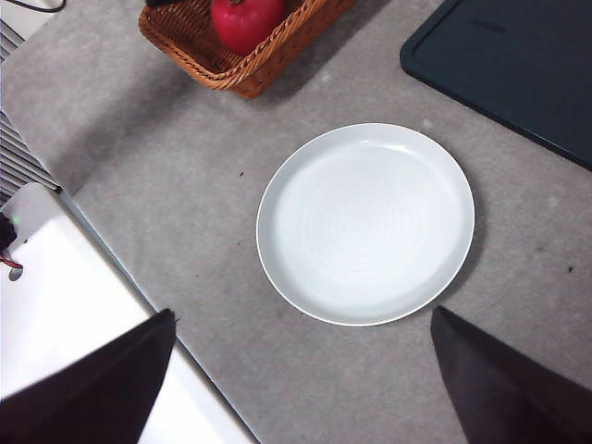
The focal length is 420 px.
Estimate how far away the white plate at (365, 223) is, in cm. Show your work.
Real span ≈ 18.5 cm
Edges: (256, 225), (474, 225)
Span in pixels = 474 - 256 = 218 px
Depth = focal length × real span / span in pixels = 420 × 18.5 / 218 = 35.6 cm
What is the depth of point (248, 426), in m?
0.335
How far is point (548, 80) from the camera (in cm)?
36.7
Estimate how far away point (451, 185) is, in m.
0.350
